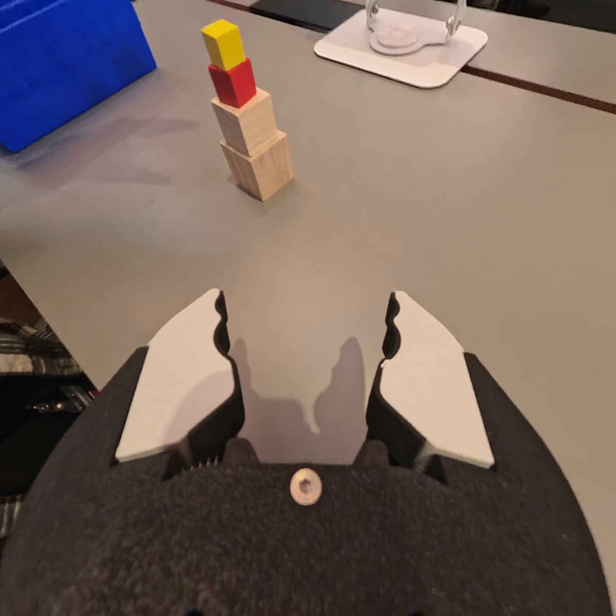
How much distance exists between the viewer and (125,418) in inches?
2.54

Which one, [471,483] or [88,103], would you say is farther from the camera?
[88,103]

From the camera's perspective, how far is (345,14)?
46.1 cm

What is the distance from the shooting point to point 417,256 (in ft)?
0.819

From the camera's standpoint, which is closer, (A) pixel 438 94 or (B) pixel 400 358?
(B) pixel 400 358

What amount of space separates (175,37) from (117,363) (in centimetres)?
61.9

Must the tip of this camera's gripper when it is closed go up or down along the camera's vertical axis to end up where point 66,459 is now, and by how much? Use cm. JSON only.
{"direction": "down", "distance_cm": 4.2}

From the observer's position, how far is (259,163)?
260 millimetres

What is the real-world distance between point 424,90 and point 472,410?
17.55 inches

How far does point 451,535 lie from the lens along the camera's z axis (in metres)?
0.043

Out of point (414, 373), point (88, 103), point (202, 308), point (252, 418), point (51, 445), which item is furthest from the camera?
point (88, 103)

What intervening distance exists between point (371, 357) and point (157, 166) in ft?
1.186

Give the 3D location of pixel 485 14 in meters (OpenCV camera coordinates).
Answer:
(0.286, -0.473, 0.416)

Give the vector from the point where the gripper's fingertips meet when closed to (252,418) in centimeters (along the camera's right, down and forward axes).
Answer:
(-4.4, 9.7, 6.1)

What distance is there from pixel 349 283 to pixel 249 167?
6.13 inches

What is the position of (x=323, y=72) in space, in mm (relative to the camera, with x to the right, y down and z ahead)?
(24, -360, 394)

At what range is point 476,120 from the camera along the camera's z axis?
12.54 inches

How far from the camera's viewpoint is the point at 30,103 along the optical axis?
14.15 inches

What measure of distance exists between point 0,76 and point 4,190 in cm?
13.6

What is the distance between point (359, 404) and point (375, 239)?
0.158 m

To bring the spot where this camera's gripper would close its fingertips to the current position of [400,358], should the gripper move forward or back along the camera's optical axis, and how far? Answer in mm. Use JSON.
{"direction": "back", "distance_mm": 59}

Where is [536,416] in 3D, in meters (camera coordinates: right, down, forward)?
(0.165, 0.078, 0.186)

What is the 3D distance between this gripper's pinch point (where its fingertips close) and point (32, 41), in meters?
0.514

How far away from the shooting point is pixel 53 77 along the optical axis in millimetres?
361

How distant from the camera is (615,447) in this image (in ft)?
0.573

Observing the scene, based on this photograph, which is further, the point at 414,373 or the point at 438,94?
the point at 438,94

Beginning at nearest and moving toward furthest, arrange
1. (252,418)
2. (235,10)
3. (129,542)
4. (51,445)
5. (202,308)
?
(129,542)
(202,308)
(252,418)
(51,445)
(235,10)
